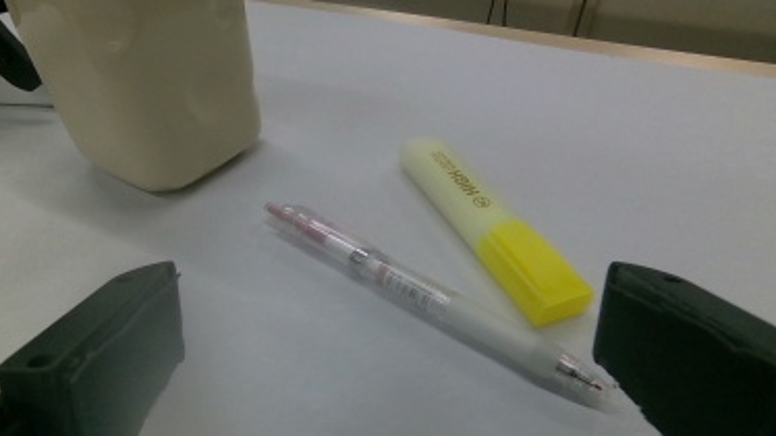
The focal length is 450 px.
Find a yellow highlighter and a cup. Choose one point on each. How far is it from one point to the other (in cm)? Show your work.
Yellow highlighter: pixel (494, 227), depth ≈ 17.9 cm
Cup: pixel (146, 84), depth ≈ 18.3 cm
Gap across the image ≈ 15.2 cm
Depth gap = 18.3 − 17.9 = 0.4 cm
Total distance = √(gap across the image² + depth gap²) = √(15.2² + 0.4²) = 15.2 cm
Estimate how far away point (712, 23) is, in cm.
114.5
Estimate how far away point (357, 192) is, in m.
0.223
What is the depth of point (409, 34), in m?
0.396
